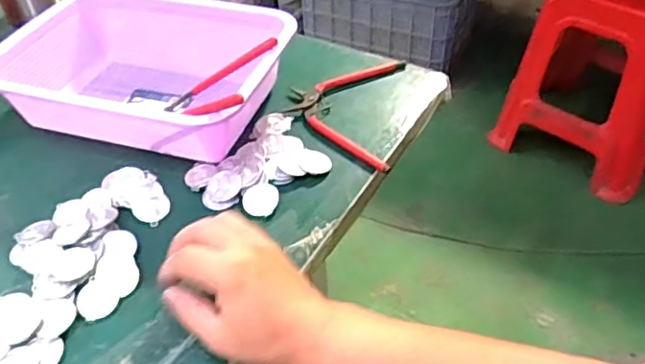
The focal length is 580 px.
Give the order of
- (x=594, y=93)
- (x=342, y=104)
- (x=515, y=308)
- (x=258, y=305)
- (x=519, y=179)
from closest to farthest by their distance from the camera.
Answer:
(x=258, y=305), (x=342, y=104), (x=515, y=308), (x=519, y=179), (x=594, y=93)

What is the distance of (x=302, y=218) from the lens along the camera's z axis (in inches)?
18.80

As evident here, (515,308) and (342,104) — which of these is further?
(515,308)

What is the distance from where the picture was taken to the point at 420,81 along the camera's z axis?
601mm

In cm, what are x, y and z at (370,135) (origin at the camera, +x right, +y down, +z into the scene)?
(4.5, -4.4, 55.0)

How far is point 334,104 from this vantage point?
583 millimetres

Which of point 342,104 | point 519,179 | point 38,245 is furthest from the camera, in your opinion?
point 519,179

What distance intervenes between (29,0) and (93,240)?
16.29 inches

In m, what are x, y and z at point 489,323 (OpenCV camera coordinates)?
(0.374, 0.315, 1.307)

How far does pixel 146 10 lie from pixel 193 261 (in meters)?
0.36

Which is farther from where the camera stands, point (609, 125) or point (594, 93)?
point (594, 93)

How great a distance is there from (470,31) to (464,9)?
6.23 inches

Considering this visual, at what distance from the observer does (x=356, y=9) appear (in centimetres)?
178.3

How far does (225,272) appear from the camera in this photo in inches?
14.01

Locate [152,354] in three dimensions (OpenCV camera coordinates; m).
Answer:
(-0.115, 0.116, 0.395)

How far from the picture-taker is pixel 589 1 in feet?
4.17

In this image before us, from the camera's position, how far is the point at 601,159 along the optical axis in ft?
4.62

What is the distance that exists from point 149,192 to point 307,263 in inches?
6.06

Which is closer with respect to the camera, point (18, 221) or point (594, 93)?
point (18, 221)

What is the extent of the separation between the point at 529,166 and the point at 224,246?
53.48 inches

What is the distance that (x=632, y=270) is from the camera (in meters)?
1.23

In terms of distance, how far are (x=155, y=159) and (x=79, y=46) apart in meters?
0.19

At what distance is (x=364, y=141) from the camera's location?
546mm
